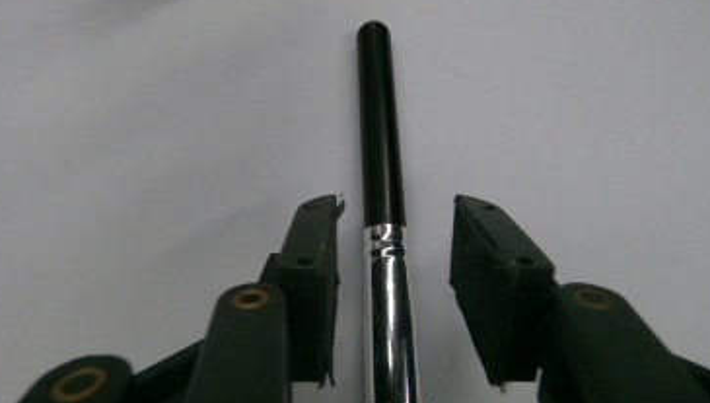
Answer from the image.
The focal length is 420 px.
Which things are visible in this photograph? The photograph shows a slender black and silver rod-shaped object, the two dark jaws of a gripper, and a plain pale surface.
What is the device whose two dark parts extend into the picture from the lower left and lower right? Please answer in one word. Gripper
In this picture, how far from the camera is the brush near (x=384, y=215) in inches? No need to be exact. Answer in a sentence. The depth of the brush near (x=384, y=215) is 4 in.
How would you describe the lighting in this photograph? The lighting is dim and rather flat, with soft, faint shadows.
